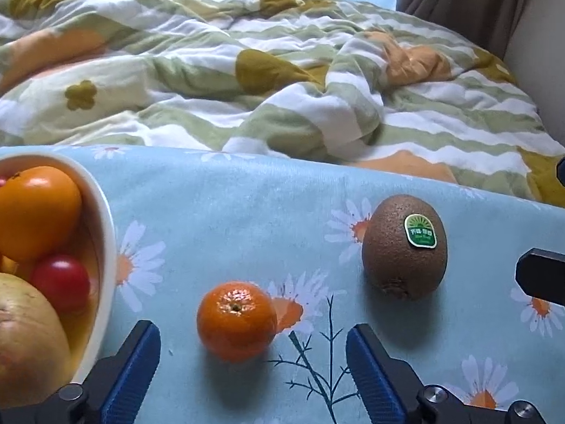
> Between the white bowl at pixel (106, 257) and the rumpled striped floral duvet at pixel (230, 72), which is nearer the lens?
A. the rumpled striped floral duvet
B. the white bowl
B
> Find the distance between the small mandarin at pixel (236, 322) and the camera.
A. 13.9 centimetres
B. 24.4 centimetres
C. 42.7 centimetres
A
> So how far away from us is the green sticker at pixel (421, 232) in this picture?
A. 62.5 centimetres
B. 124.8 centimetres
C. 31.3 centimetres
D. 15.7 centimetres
D
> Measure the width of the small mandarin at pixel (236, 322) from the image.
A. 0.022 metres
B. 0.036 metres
B
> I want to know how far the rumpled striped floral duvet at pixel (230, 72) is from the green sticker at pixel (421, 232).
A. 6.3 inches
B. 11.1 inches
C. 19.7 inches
C
